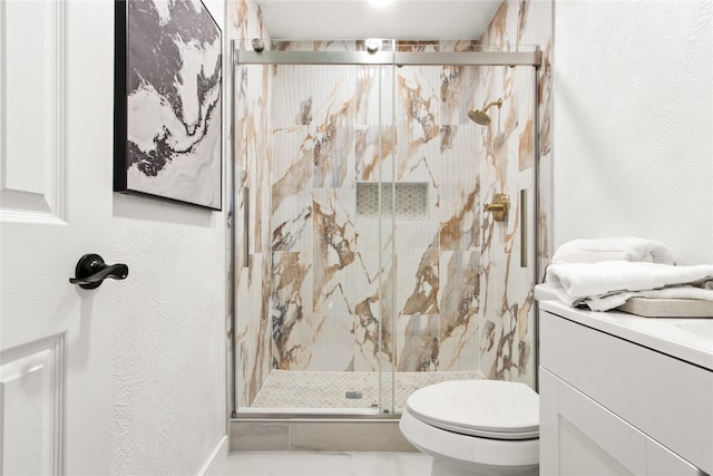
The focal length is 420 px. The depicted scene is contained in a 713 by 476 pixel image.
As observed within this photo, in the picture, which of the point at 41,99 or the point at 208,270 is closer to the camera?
the point at 41,99

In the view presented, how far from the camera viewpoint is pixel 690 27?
38.2 inches

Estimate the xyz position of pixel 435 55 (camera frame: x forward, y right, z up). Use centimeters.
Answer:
(190, 36, 83)

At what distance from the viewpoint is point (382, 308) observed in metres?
1.96

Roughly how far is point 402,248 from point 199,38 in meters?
1.17

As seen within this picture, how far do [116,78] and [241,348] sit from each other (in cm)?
132

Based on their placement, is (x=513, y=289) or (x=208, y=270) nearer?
(x=208, y=270)

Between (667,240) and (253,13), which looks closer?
(667,240)

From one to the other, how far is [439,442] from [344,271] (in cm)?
92

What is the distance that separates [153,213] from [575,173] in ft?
4.76

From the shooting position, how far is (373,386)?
1.95 m

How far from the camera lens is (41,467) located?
577mm

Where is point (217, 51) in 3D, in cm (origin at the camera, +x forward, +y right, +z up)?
(162, -54, 72)

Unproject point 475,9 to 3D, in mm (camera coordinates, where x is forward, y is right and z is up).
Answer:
(2426, 691, 1330)

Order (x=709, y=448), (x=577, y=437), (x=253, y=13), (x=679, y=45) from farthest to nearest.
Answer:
(x=253, y=13) → (x=679, y=45) → (x=577, y=437) → (x=709, y=448)

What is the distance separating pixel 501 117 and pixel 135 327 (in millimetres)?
1705

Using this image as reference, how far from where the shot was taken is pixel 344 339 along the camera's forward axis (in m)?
1.95

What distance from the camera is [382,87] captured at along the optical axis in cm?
193

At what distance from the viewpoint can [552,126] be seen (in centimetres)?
175

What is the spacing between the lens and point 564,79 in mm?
1650

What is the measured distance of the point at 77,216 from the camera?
25.6 inches

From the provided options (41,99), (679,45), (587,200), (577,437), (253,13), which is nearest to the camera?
(41,99)

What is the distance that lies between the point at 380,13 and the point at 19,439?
2.58 m
